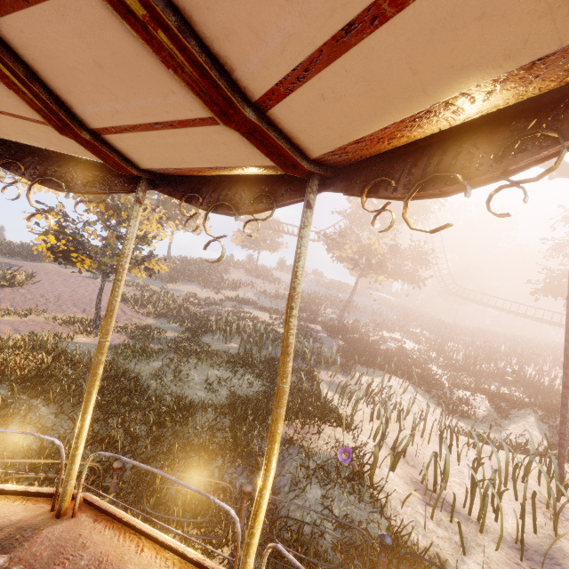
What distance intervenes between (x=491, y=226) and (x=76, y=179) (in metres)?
92.1

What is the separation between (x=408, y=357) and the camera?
2173 centimetres

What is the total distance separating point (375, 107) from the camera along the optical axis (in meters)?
1.52

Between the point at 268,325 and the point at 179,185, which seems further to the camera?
the point at 268,325

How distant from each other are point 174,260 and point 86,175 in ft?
140

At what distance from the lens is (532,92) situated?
4.69 ft

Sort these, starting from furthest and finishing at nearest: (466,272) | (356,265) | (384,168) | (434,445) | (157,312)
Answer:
(466,272)
(356,265)
(157,312)
(434,445)
(384,168)

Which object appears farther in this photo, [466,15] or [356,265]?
[356,265]

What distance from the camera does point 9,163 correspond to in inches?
120

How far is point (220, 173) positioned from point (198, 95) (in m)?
1.39

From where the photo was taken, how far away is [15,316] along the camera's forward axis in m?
13.8

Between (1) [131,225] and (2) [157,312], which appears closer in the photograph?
(1) [131,225]

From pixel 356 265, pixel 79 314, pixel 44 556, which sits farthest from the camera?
pixel 356 265

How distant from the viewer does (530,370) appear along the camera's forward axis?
26.6 metres

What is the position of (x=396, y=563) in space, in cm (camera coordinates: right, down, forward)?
(189, 473, 482)

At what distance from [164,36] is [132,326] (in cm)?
1593

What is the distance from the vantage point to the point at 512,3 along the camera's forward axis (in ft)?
3.17

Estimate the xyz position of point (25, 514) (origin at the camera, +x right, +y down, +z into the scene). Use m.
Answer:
(-2.41, 2.14, 2.64)

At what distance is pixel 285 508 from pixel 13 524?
4625 mm

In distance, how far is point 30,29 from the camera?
1452 mm

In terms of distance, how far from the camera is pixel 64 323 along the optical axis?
13875mm

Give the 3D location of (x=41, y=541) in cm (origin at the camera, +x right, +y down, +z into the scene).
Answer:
(-209, 221, 244)

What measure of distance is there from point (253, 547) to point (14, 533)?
2168 mm
